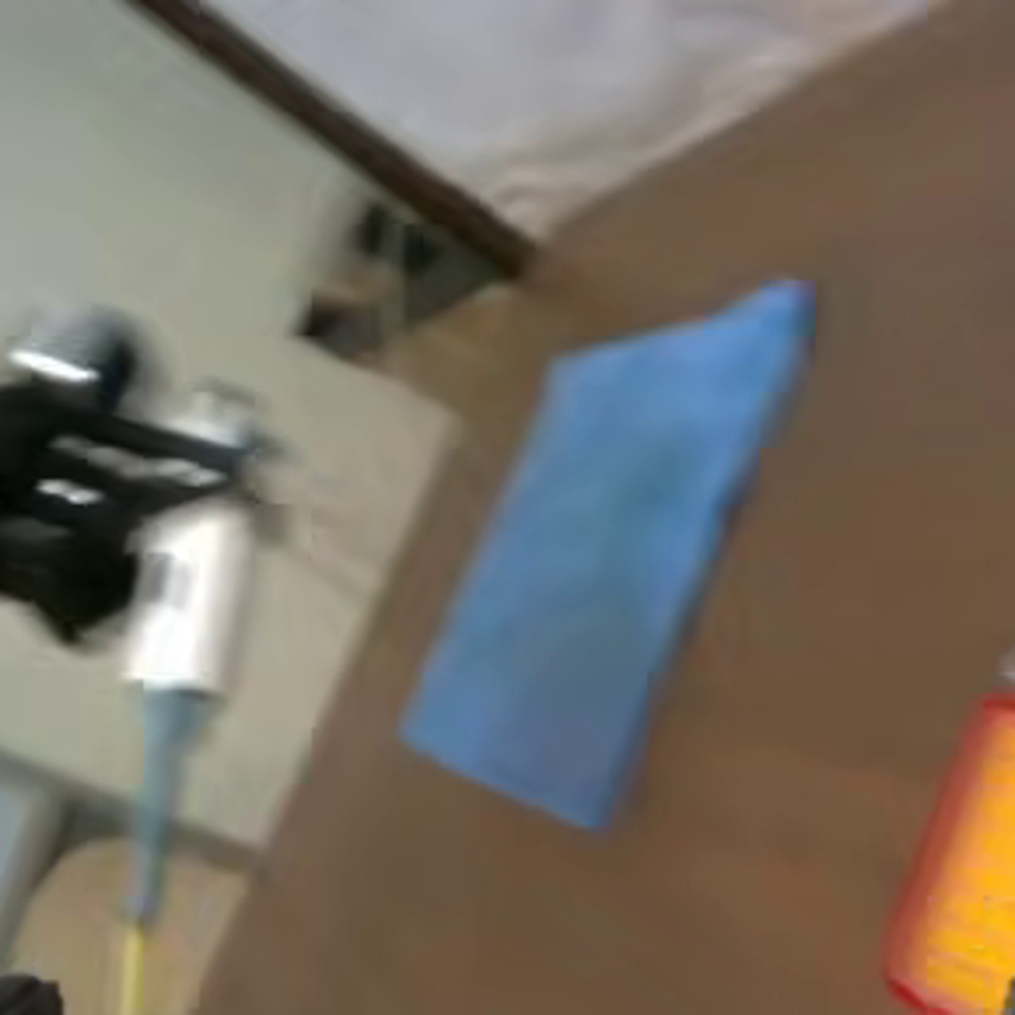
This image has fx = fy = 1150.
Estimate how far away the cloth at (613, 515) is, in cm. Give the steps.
Real span ≈ 30.2 cm
Opposite edges: (499, 790), (693, 324)
Span in pixels = √((693 - 499)² + (790 - 324)²) = 505 px
Depth = focal length · real span / span in pixels = 1150 · 30.2 / 505 = 68.8 cm
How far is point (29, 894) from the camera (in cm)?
155.7
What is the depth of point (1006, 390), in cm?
44.7
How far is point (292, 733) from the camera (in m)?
1.892
